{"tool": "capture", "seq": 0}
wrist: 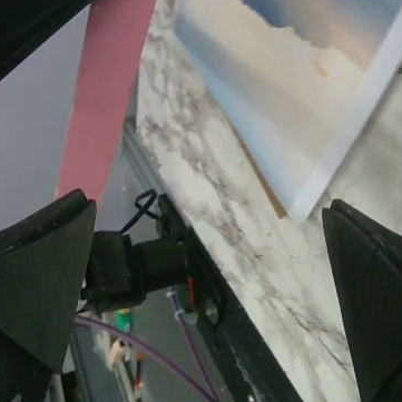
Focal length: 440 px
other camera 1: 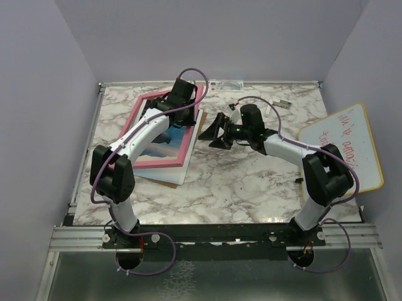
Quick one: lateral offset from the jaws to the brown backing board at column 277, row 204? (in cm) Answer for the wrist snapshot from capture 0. That's 5.2 centimetres right.
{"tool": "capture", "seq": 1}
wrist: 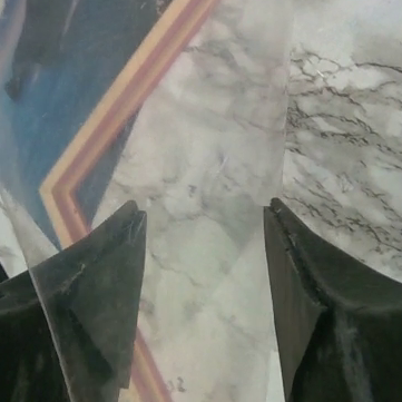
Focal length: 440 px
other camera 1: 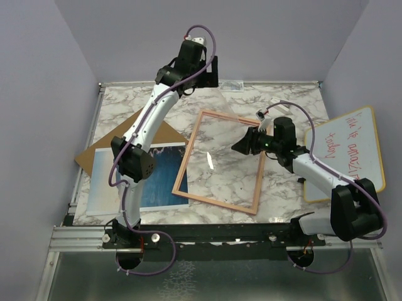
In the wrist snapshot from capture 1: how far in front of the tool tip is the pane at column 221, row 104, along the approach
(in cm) That'd be 14.7 centimetres.
